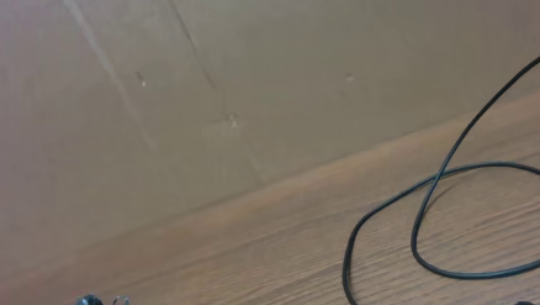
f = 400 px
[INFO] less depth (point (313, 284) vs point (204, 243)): Point (313, 284).
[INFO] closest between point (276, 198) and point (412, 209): Point (412, 209).
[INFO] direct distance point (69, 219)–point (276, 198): 40.1 cm.
